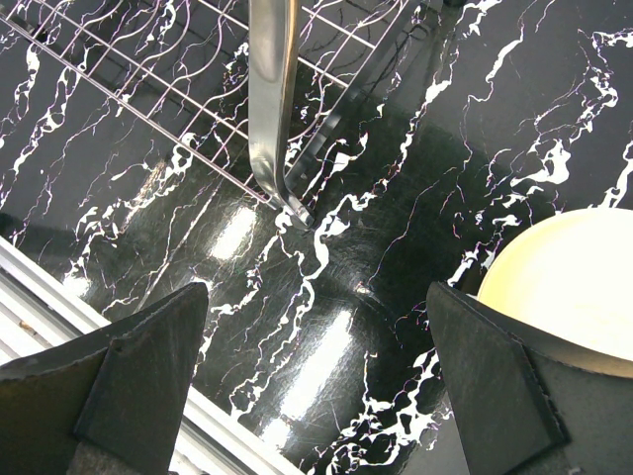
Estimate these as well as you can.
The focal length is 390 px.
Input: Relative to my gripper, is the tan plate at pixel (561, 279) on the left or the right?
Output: Right.
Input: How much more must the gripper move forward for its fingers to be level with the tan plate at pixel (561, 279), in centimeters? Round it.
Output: 10 centimeters.
